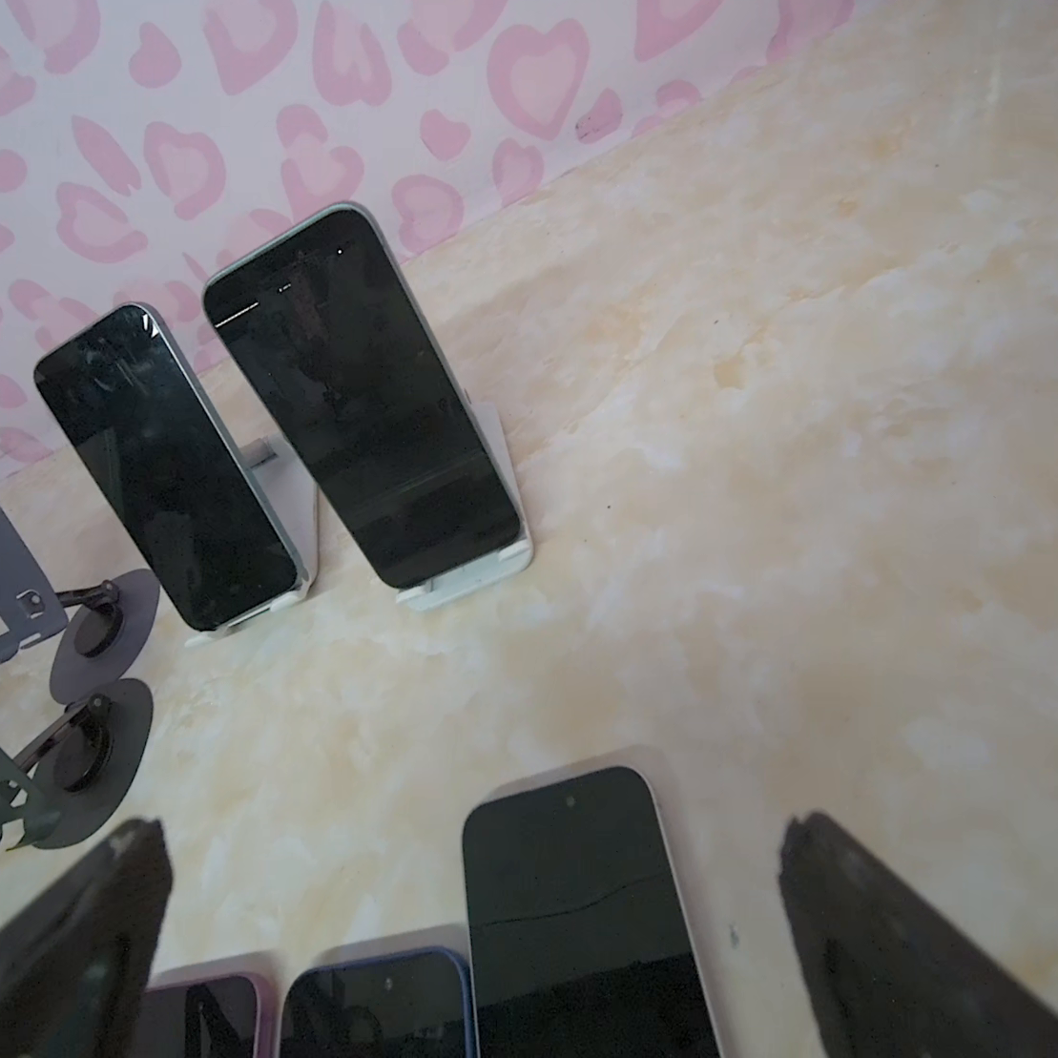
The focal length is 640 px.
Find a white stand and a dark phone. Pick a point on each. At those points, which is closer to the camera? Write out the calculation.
White stand: at (503, 563), depth ≈ 28.8 cm
Dark phone: at (579, 941), depth ≈ 19.6 cm
Depths: 19.6 < 28.8
Closer: dark phone
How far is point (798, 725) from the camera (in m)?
0.21
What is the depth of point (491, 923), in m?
0.21
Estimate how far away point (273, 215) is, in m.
0.51
